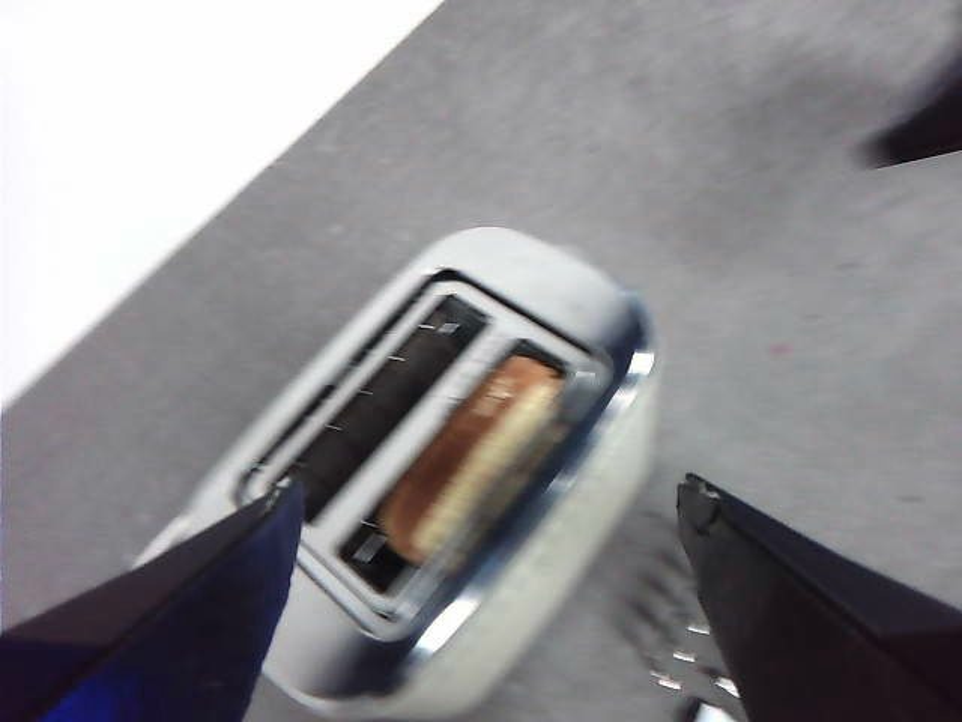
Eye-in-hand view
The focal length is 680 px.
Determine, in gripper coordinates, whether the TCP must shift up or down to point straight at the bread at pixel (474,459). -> down
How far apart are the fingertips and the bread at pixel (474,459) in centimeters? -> 15.2 centimetres
